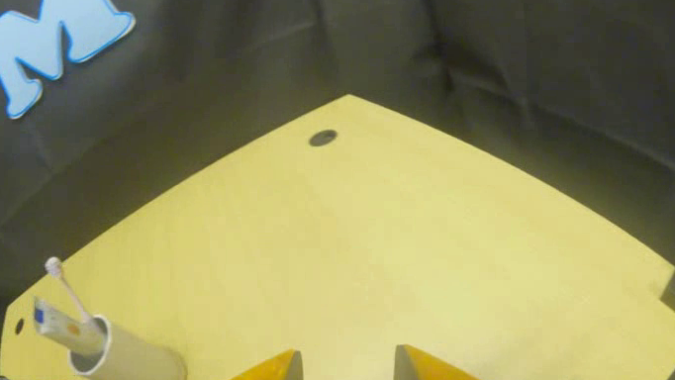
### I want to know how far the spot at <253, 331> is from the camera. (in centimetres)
30.3 centimetres

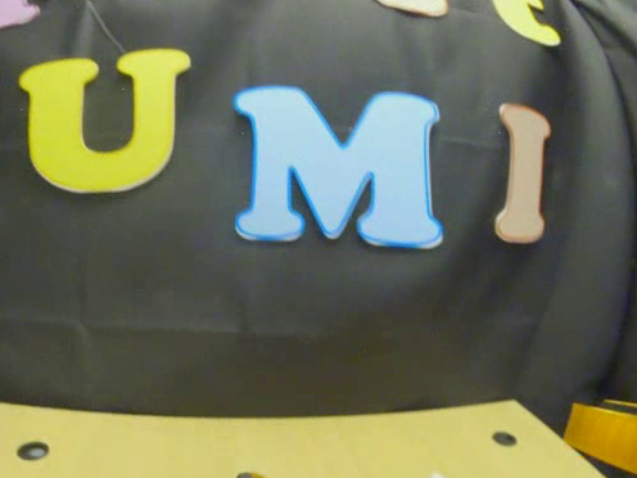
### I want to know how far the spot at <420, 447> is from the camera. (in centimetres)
76.2 centimetres

